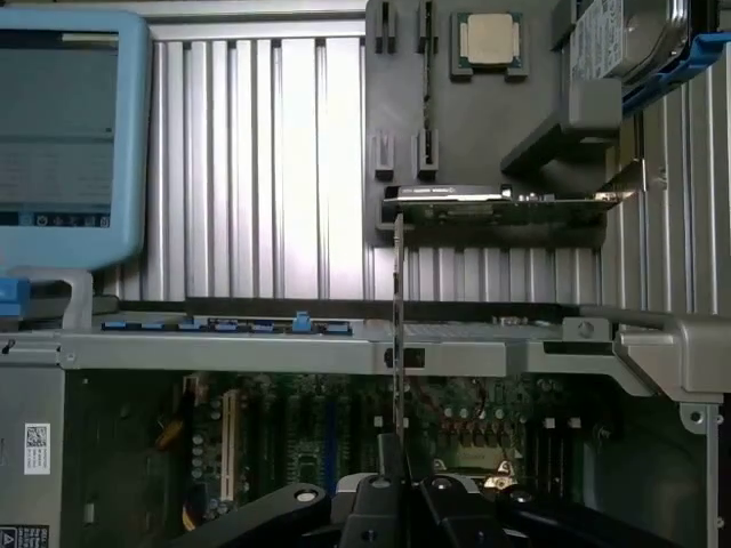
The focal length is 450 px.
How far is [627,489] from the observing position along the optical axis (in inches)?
12.19

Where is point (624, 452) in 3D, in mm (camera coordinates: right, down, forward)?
(184, 123, 315)

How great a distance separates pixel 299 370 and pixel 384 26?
1.026ft

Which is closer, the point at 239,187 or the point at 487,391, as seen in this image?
the point at 487,391

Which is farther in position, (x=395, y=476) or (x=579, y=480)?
(x=579, y=480)

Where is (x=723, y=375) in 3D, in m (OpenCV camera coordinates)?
(0.176, 0.047, 0.218)

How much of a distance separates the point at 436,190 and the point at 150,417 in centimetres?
25.9

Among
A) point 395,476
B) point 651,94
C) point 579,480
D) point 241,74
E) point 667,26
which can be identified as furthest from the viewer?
point 241,74

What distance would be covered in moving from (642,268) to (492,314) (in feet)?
0.47

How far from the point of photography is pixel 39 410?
8.93 inches

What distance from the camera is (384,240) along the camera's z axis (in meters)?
0.39

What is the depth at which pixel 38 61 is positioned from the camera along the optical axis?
1.217ft

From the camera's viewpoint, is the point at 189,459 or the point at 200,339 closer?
the point at 200,339

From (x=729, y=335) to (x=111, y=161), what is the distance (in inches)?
17.09

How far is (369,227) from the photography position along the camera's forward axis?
39.1cm

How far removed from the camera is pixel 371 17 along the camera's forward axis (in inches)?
15.22

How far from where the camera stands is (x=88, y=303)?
0.26m

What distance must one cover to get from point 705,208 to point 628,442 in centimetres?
22.6

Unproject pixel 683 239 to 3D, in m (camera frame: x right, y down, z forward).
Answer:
(0.280, -0.035, 0.391)

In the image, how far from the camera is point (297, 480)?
14.61 inches

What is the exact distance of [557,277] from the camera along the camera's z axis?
39.1 cm

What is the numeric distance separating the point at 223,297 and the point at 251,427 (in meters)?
0.11

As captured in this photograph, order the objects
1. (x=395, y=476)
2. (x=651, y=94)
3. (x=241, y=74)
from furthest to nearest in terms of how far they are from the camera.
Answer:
(x=241, y=74), (x=651, y=94), (x=395, y=476)
